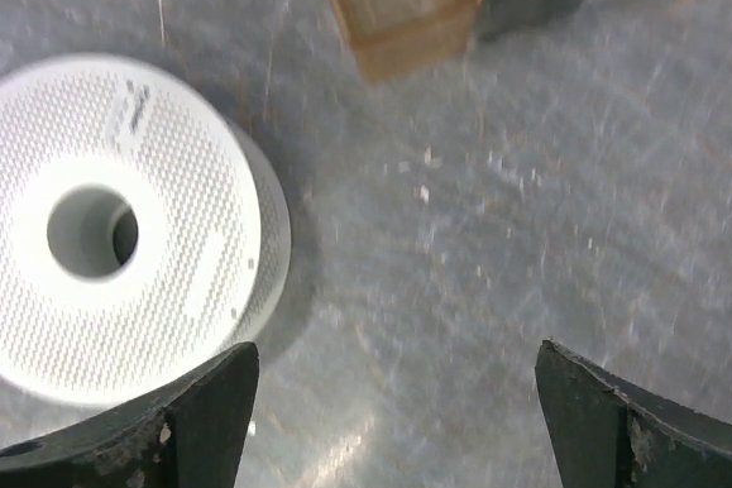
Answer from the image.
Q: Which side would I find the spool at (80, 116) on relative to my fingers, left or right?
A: Left
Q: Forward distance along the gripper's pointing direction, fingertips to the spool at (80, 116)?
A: 17.8 centimeters
